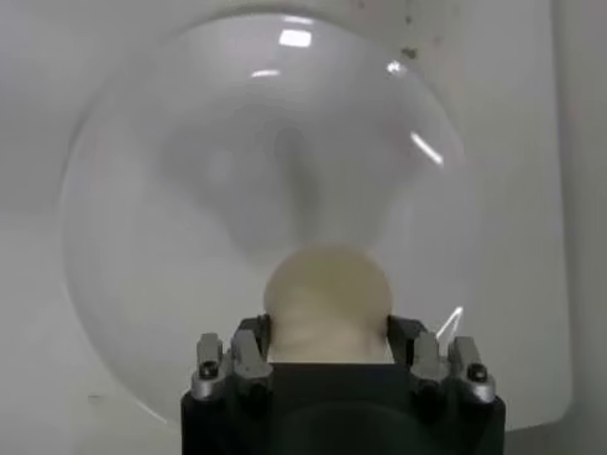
the point at x=564, y=22 to the plate at pixel x=169, y=186 straight line: 37.7cm
the plate at pixel x=169, y=186 distance from lens: 29.9cm
camera depth of the point at x=99, y=116: 27.7cm
depth reading for the point at x=229, y=273: 30.9cm
larger camera distance the point at x=156, y=329 or the point at x=564, y=22: the point at x=564, y=22
the point at x=448, y=265 distance from viewpoint: 34.3cm
the point at x=325, y=205 depth from viewpoint: 32.5cm
